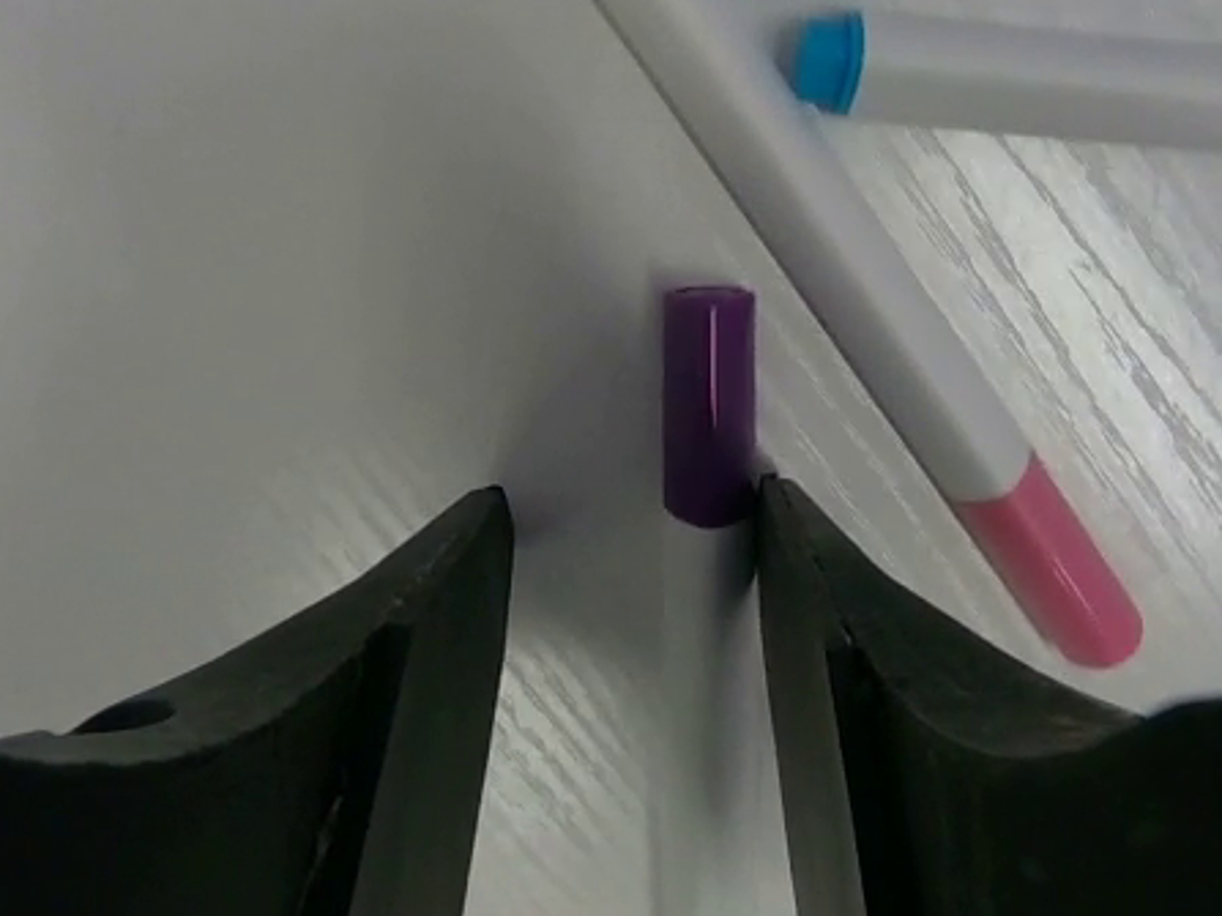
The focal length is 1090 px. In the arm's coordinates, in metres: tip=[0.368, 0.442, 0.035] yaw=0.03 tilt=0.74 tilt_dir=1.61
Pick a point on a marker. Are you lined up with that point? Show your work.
Marker: pixel (714, 75)
Spot straight below the gripper: (632, 502)
Offset right in the picture: about 0.012 m
Offset up in the picture: about 0.057 m
Picture right, in the arm's axes = (cos(yaw), sin(yaw)) = (cos(0.03), sin(0.03)) = (1.000, 0.030)
Picture up, in the arm's axes = (-sin(yaw), cos(yaw)) = (-0.030, 1.000)
Move = offset right * picture right + offset up * picture up = 0.012 * (1.000, 0.030) + 0.057 * (-0.030, 1.000) = (0.010, 0.057) m
Target = tip + move = (0.368, 0.442) + (0.010, 0.057) = (0.378, 0.499) m
Length of the move = sqrt(0.010^2 + 0.057^2) = 0.058 m
Lined up (within 0.02 m)? 0.058 >= 0.02, so no
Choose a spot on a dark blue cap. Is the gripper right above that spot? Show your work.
Dark blue cap: pixel (832, 42)
Spot straight below the gripper: (632, 502)
Offset right in the picture: about 0.026 m
Offset up in the picture: about 0.060 m
Picture right, in the arm's axes = (cos(yaw), sin(yaw)) = (cos(0.03), sin(0.03)) = (1.000, 0.030)
Picture up, in the arm's axes = (-sin(yaw), cos(yaw)) = (-0.030, 1.000)
Move = offset right * picture right + offset up * picture up = 0.026 * (1.000, 0.030) + 0.060 * (-0.030, 1.000) = (0.024, 0.061) m
Target = tip + move = (0.368, 0.442) + (0.024, 0.061) = (0.392, 0.503) m
Length of the move = sqrt(0.024^2 + 0.061^2) = 0.066 m
Lined up (within 0.02 m)? 0.066 >= 0.02, so no
